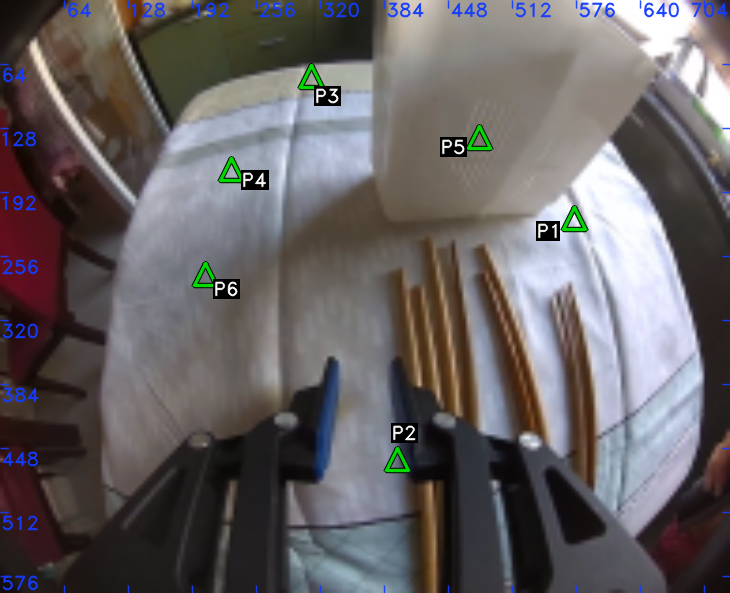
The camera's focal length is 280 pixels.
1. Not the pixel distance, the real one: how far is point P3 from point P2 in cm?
approximately 36.5 centimeters
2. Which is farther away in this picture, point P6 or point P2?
point P6
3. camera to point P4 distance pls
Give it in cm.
approximately 19.0 centimeters
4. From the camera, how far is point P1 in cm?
approximately 18.6 centimeters
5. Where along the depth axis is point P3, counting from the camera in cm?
approximately 24.4 centimeters
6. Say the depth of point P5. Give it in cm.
approximately 10.5 centimeters
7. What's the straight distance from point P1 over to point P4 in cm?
approximately 29.1 centimeters
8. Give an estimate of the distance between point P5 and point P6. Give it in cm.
approximately 17.3 centimeters
